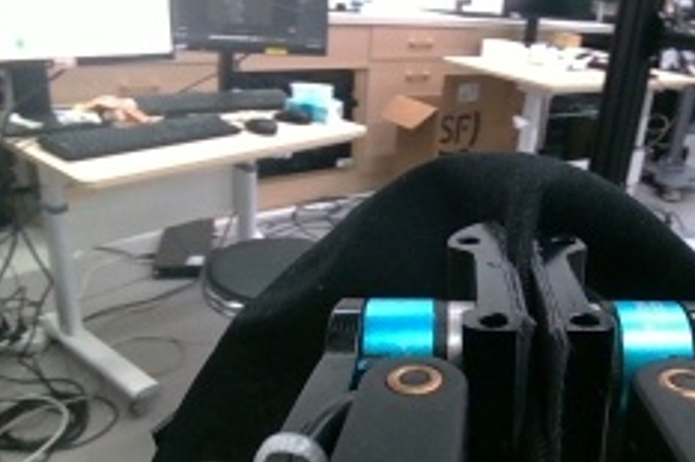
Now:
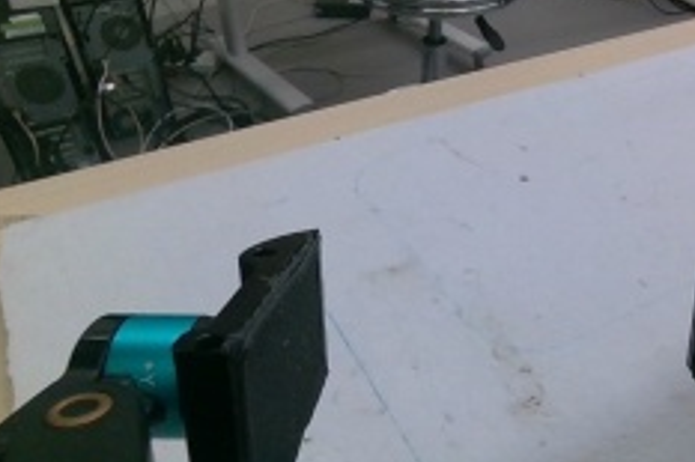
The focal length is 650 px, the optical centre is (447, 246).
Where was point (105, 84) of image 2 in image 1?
out of view
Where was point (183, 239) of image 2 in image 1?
out of view
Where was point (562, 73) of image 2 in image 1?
hidden
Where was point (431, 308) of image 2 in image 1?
out of view
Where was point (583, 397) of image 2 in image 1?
out of view
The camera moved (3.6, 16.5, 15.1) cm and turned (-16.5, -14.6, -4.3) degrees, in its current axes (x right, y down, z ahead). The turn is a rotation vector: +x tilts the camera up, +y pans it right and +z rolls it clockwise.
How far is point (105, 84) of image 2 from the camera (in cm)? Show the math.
In image 1: out of view, so can't triangulate
Depth by eye ~ 133.8 cm
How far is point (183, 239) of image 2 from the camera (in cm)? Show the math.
In image 1: out of view, so can't triangulate
Depth by eye ~ 34.1 cm
